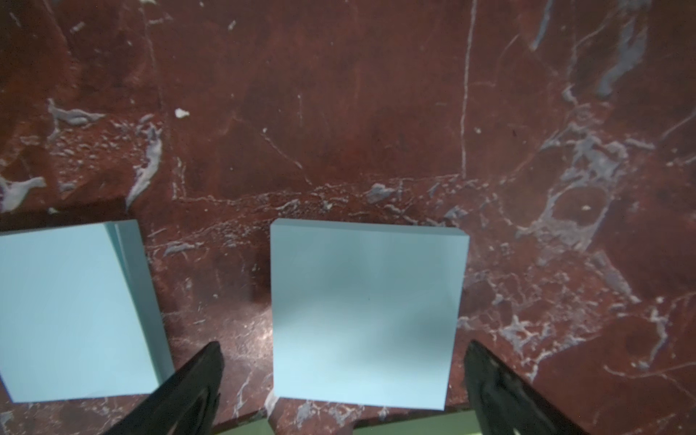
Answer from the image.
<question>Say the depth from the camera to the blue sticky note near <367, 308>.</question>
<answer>0.100 m</answer>
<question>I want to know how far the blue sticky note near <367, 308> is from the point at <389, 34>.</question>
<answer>0.099 m</answer>
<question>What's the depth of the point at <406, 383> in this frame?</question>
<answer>0.107 m</answer>
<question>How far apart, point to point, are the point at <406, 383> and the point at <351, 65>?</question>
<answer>0.126 m</answer>
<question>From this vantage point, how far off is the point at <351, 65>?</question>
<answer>0.094 m</answer>
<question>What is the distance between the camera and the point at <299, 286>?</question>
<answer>0.099 m</answer>
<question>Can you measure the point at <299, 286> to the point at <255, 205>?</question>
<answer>0.038 m</answer>
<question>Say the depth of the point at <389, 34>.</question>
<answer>0.092 m</answer>
